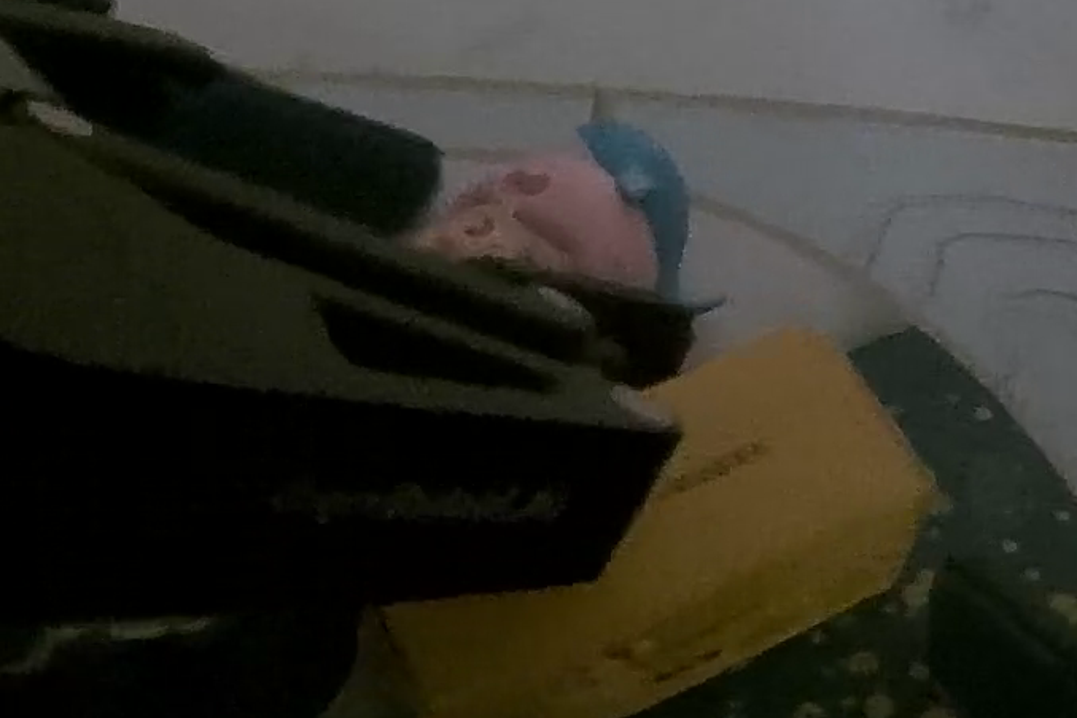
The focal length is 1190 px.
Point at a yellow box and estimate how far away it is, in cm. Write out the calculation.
Pixel: (785, 508)
Edge pixels: (410, 673), (895, 425)
Size in pixels = √((895 - 410)² + (673 - 425)²) = 545 px
Real size ≈ 6.3 cm
Depth = focal length × real size / size in pixels = 1190 × 6.3 / 545 = 13.8 cm
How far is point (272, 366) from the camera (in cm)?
8.2
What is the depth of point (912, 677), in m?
0.159
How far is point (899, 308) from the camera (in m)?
0.204
